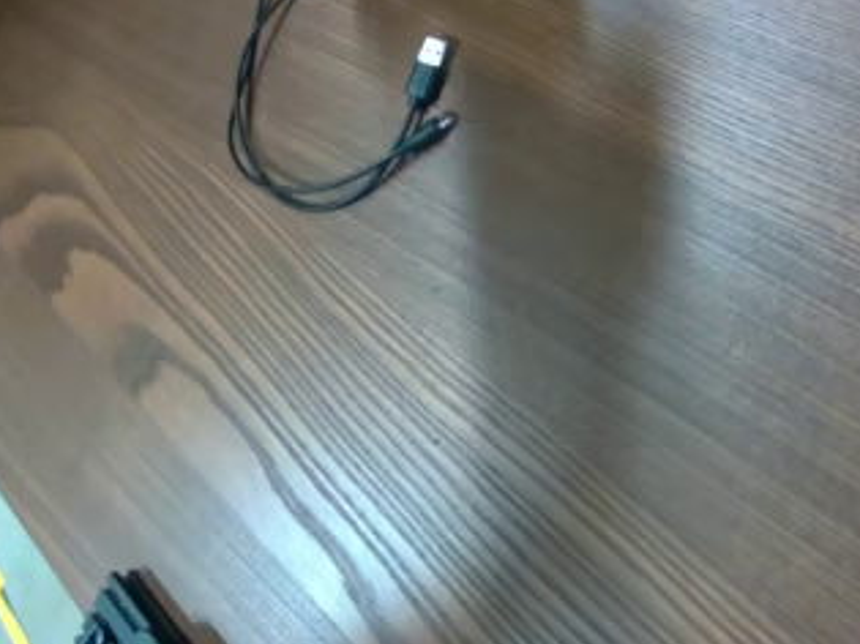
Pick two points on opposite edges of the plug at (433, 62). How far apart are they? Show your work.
Physical size ≈ 3.6 cm
Endpoints: (418, 108), (442, 35)
Size in the image = √((442 − 418)² + (108 − 35)²) = 77 px
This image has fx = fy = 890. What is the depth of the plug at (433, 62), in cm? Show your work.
Distance from the camera = focal length × physical size ÷ size in the image = 890 × 3.6 ÷ 77 = 41.6 cm
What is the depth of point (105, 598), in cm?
53.8
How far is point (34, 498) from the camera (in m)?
0.627
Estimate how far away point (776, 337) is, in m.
0.339
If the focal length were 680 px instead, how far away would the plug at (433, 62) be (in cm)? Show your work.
Distance from the camera = focal length × physical size ÷ size in the image = 680 × 3.6 ÷ 77 = 31.8 cm
